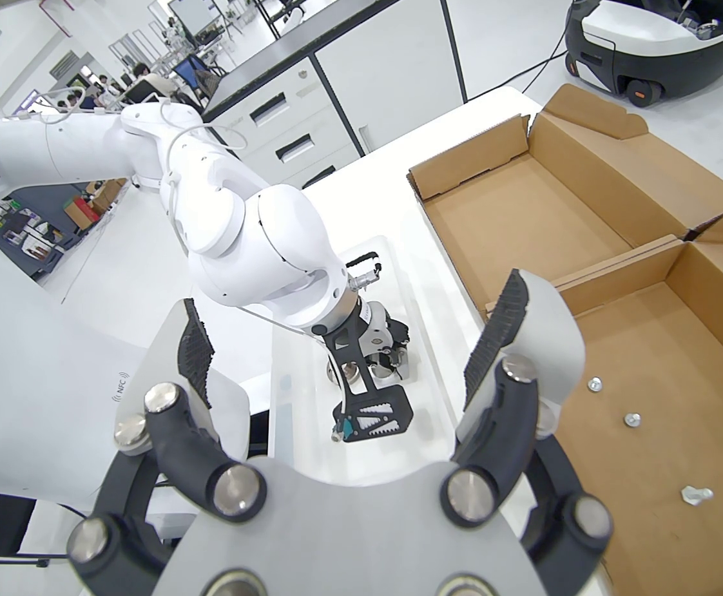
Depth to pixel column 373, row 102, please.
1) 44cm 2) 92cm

2

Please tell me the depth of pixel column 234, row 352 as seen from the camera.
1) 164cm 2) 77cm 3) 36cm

1

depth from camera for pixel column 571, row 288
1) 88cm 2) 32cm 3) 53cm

2

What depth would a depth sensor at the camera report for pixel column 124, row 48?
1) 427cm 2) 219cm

1

